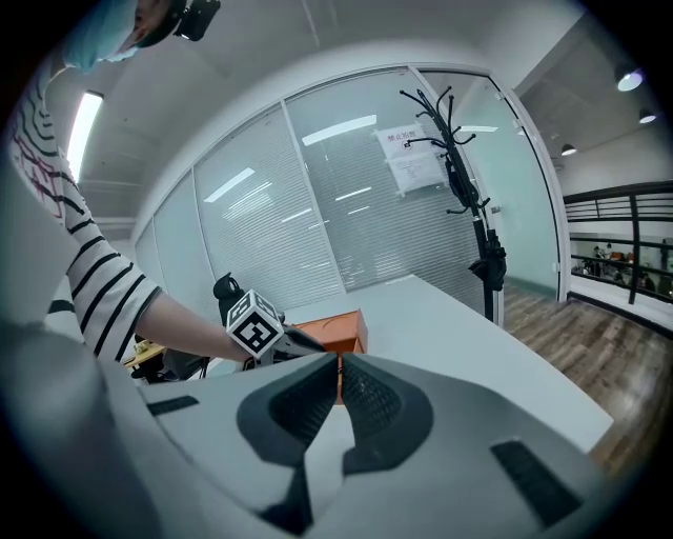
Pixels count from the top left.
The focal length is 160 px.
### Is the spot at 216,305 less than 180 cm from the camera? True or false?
true

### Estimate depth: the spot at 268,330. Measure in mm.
228 mm

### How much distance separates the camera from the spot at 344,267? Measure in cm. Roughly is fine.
103 cm

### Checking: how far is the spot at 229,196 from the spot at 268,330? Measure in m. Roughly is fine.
1.36 m

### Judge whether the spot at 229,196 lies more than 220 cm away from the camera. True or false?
false

